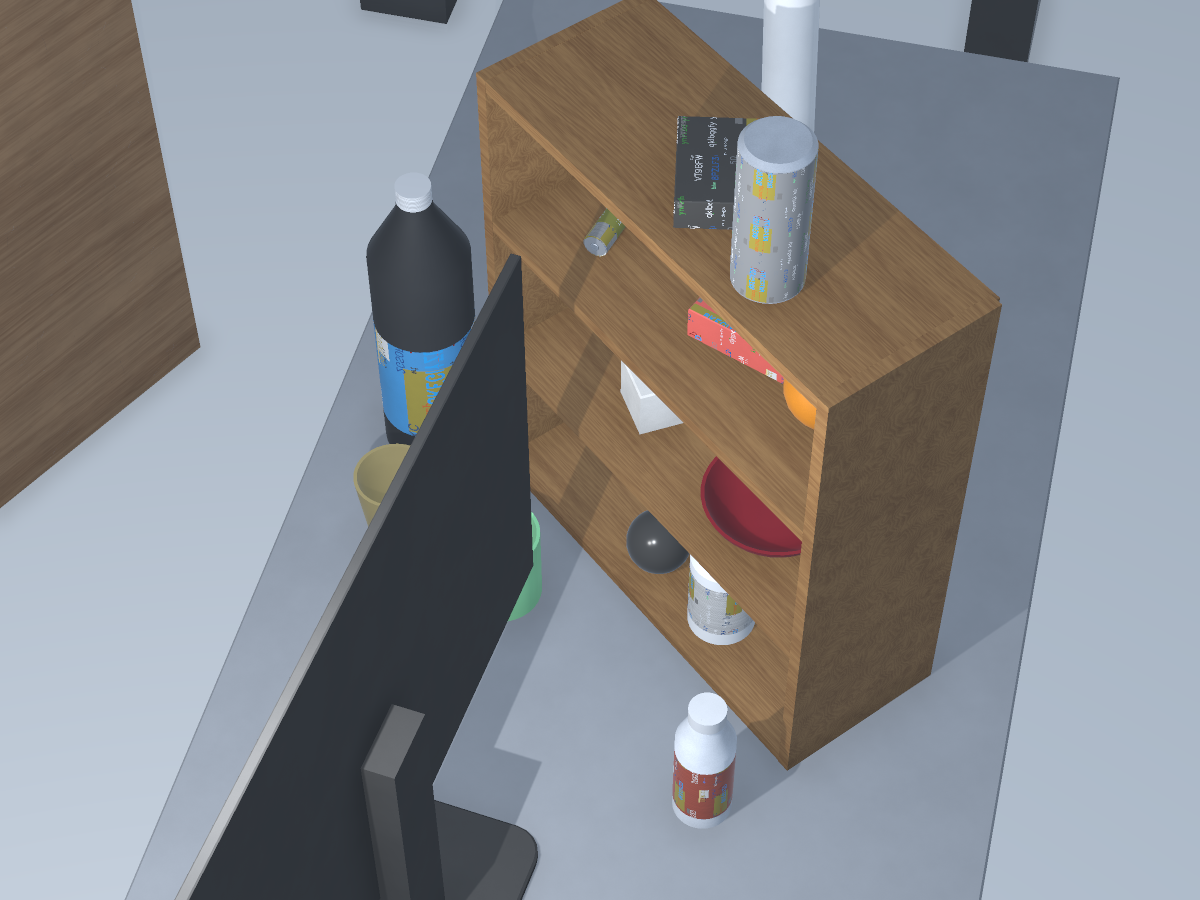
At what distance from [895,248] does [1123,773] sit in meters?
1.409

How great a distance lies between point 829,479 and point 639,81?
35.1 centimetres

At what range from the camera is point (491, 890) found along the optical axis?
1.866 m

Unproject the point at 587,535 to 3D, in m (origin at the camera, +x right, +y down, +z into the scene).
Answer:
(-0.011, 0.075, 2.082)

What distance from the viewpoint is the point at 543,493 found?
211.1 cm

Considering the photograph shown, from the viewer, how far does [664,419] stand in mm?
1953

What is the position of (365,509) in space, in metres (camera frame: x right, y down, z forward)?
(-0.200, 0.051, 2.029)

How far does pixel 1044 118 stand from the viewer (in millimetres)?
2430

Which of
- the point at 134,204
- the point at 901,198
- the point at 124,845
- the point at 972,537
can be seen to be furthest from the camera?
the point at 134,204

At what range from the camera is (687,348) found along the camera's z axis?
5.968 feet

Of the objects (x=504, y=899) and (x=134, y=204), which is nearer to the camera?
(x=504, y=899)

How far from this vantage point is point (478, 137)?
7.918ft

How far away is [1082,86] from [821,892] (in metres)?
0.987

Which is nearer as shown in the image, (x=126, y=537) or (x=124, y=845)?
(x=124, y=845)

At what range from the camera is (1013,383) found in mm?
2206

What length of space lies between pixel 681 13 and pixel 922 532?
35.87 inches

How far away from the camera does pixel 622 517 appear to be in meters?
2.094
